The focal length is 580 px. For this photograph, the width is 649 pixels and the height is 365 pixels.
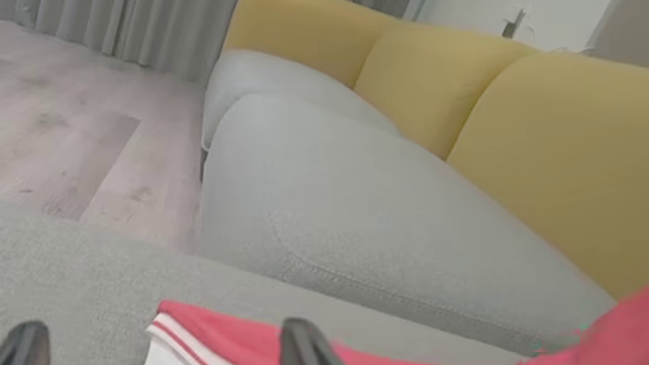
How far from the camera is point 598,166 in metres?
1.193

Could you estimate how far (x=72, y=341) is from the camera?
0.257m

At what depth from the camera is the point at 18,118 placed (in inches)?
69.16

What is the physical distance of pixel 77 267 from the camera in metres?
0.333

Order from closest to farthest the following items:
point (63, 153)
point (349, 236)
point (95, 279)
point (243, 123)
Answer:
point (95, 279), point (349, 236), point (243, 123), point (63, 153)

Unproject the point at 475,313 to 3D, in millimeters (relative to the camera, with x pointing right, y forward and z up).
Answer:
(160, 676, -143)

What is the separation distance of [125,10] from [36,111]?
6.057ft

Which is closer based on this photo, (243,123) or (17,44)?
(243,123)

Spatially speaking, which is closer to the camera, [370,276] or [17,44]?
[370,276]

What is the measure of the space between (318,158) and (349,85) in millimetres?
1980

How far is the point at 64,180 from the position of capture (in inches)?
56.58

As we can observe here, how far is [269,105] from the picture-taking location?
4.699 feet

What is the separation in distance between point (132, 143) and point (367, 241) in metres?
1.479

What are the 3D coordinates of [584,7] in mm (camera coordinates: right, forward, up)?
(748, 2100, 504)

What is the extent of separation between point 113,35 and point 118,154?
2044 millimetres

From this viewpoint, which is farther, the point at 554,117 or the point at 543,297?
the point at 554,117

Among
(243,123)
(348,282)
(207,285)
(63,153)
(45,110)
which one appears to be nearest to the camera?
(207,285)

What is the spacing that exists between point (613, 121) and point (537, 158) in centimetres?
18.8

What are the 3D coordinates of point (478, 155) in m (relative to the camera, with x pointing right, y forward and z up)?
(0.365, 1.621, 0.056)

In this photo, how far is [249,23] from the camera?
2894 millimetres

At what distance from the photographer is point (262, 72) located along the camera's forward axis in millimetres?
2039

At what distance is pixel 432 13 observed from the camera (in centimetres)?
336.2

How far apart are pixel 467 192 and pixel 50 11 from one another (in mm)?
3154
